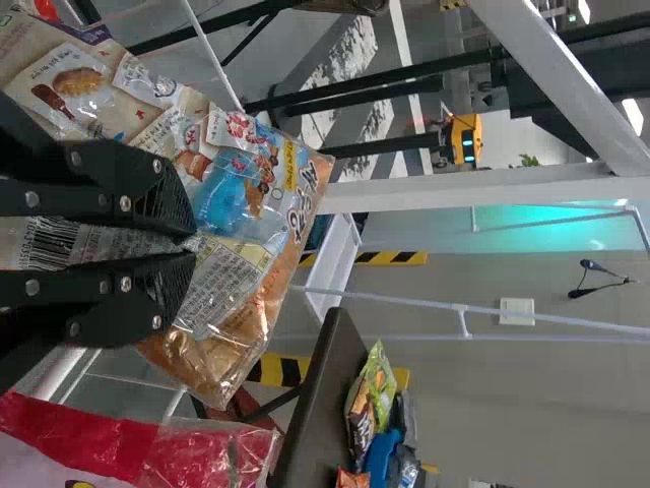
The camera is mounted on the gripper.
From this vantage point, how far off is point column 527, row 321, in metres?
~1.41 m
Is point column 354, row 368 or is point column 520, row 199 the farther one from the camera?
point column 354, row 368
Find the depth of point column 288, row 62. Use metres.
~2.33 m
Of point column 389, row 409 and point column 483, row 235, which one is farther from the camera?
point column 483, row 235
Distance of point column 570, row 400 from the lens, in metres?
~1.23 m
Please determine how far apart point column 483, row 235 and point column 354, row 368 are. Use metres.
~0.99 m
